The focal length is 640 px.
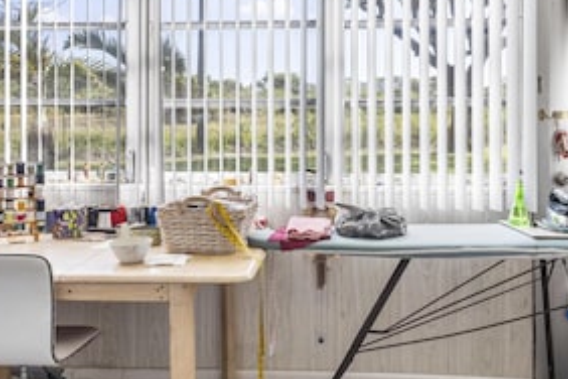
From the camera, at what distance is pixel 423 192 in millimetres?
3293

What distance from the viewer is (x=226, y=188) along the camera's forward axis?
118 inches

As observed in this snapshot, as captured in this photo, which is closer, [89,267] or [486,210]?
[89,267]

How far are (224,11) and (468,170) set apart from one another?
59.2 inches

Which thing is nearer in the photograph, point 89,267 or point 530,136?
point 89,267

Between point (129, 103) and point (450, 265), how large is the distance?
1.86 m

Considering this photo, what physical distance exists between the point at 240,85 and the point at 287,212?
2.31 ft

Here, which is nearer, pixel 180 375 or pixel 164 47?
pixel 180 375

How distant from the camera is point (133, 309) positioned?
3.50 meters

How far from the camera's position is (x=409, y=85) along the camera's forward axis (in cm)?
325

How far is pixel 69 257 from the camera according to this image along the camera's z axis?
2.71m

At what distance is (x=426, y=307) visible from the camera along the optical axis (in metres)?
3.36

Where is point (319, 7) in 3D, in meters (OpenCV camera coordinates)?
(0.18, -0.95, 3.24)

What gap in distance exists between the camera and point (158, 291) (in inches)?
95.2

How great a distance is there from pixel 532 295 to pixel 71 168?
2.48 m

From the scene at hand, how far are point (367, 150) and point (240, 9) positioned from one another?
3.24ft

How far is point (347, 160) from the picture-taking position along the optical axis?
334cm

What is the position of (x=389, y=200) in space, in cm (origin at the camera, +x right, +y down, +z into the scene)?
(55, 5, 333)

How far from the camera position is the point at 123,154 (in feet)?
11.2

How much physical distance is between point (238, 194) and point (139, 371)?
120 cm

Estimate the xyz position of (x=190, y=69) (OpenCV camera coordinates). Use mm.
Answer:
(-490, -634, 3314)
